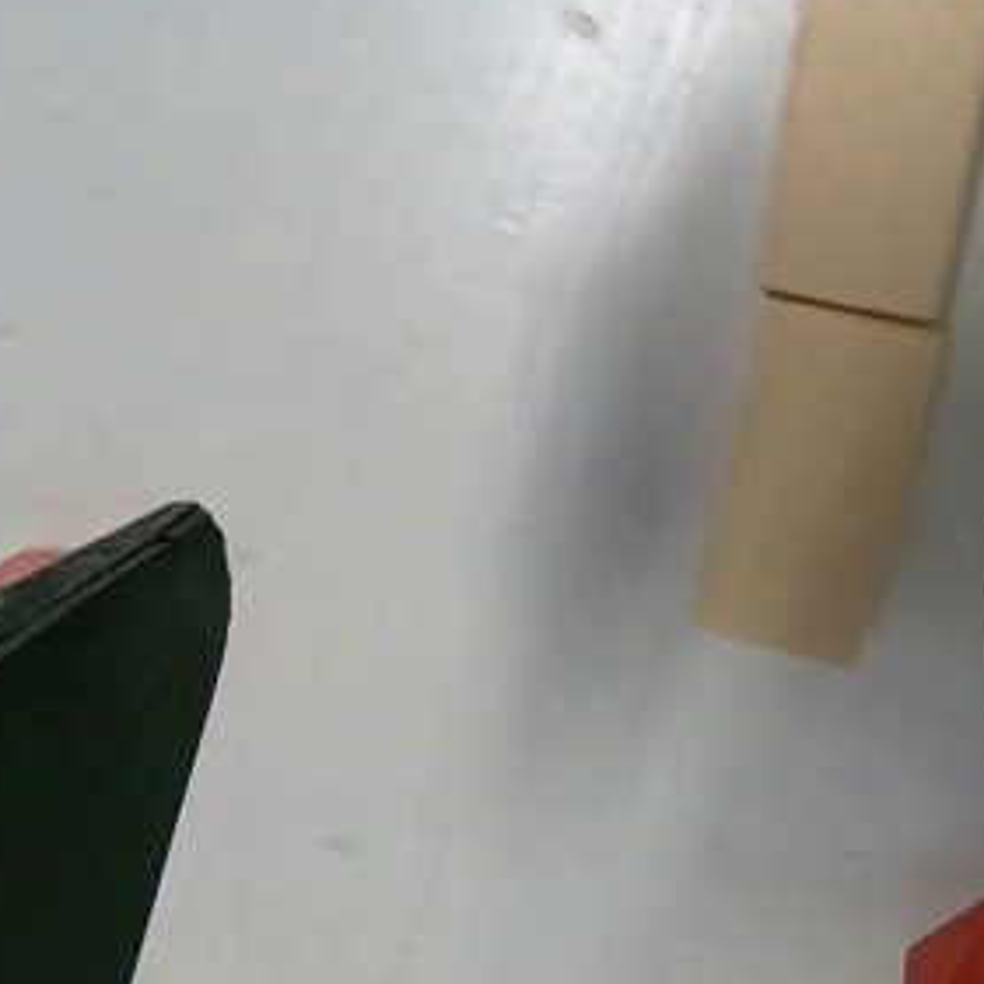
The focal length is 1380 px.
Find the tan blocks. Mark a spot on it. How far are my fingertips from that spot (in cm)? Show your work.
Where the fingertips would meet: pixel (599, 543), depth: about 14.9 cm
Tan blocks: pixel (856, 323), depth: about 21.7 cm
Ahead = object depth - fingertip depth = 21.7 - 14.9 = 6.8 cm
Right of the fingertips: about 3.8 cm
Down from the fingertips: about -2.7 cm
Distance = sqrt(ahead^2 + right^2 + down^2) = sqrt(6.8^2 + 3.8^2 + (-2.7)^2) = 8.2 cm
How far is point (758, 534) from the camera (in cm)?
22.9
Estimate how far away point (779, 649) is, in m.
0.23
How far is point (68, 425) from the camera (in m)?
0.27
